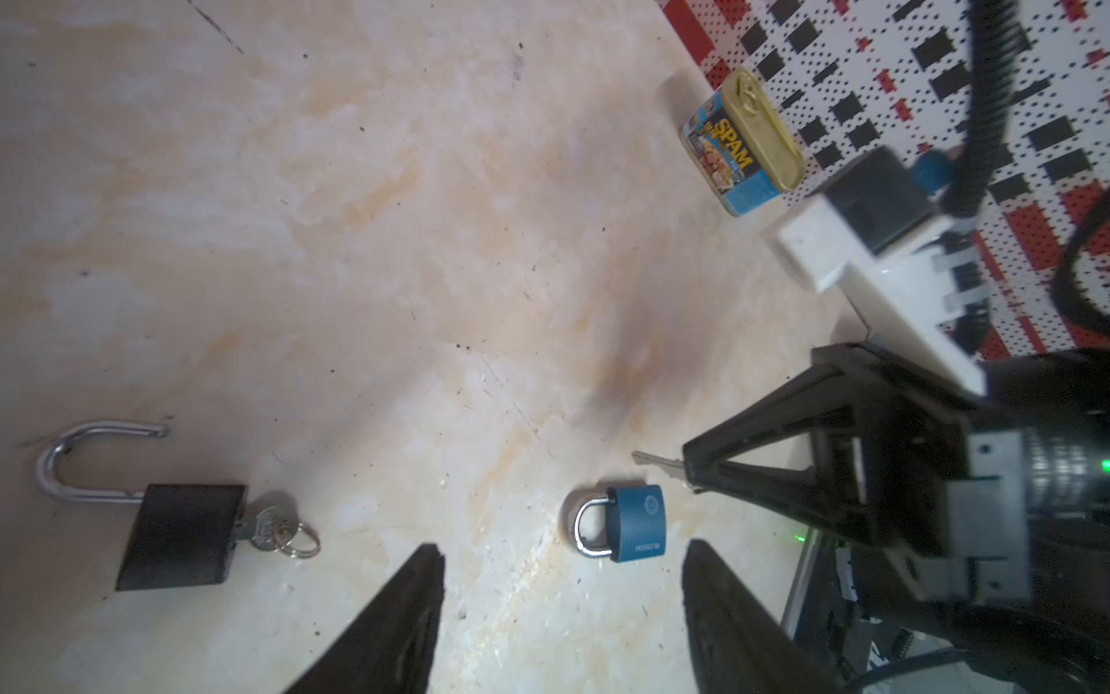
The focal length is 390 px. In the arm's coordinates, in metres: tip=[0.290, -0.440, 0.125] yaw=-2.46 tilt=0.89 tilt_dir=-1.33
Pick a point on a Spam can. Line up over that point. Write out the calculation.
Spam can: pixel (737, 140)
Where the gripper would land: (450, 524)
Gap right in the image ≈ 0.195 m
Gap up in the image ≈ 0.261 m
Image right, in the arm's axes = (cos(yaw), sin(yaw)) = (cos(-2.46), sin(-2.46)) = (-0.777, -0.630)
Image up, in the arm's axes = (-sin(yaw), cos(yaw)) = (0.630, -0.777)
Move = gap right · image right + gap up · image up = 0.195 · (-0.777, -0.630) + 0.261 · (0.630, -0.777) = (0.013, -0.326) m
Goal = tip + move = (0.290, -0.440) + (0.013, -0.326) = (0.303, -0.766) m
Distance to move = √(0.013² + (-0.326)²) = 0.326 m
Lined up before the move (within 0.02 m)? 0.326 ≥ 0.02, so no
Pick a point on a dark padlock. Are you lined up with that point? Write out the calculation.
Dark padlock: pixel (187, 521)
Where the gripper would land: (450, 524)
Gap right in the image ≈ -0.096 m
Gap up in the image ≈ 0.006 m
Image right, in the arm's axes = (cos(yaw), sin(yaw)) = (cos(-2.46), sin(-2.46)) = (-0.777, -0.630)
Image up, in the arm's axes = (-sin(yaw), cos(yaw)) = (0.630, -0.777)
Move = gap right · image right + gap up · image up = -0.096 · (-0.777, -0.630) + 0.006 · (0.630, -0.777) = (0.078, 0.056) m
Goal = tip + move = (0.290, -0.440) + (0.078, 0.056) = (0.368, -0.384) m
Distance to move = √(0.078² + 0.056²) = 0.096 m
Lined up (within 0.02 m)? 0.096 ≥ 0.02, so no
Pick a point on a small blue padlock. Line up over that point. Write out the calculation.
Small blue padlock: pixel (633, 504)
Where the gripper would land: (450, 524)
Gap right in the image ≈ 0.101 m
Gap up in the image ≈ 0.006 m
Image right, in the arm's axes = (cos(yaw), sin(yaw)) = (cos(-2.46), sin(-2.46)) = (-0.777, -0.630)
Image up, in the arm's axes = (-sin(yaw), cos(yaw)) = (0.630, -0.777)
Move = gap right · image right + gap up · image up = 0.101 · (-0.777, -0.630) + 0.006 · (0.630, -0.777) = (-0.075, -0.068) m
Goal = tip + move = (0.290, -0.440) + (-0.075, -0.068) = (0.215, -0.508) m
Distance to move = √((-0.075)² + (-0.068)²) = 0.101 m
Lined up before the move (within 0.02 m)? 0.101 ≥ 0.02, so no
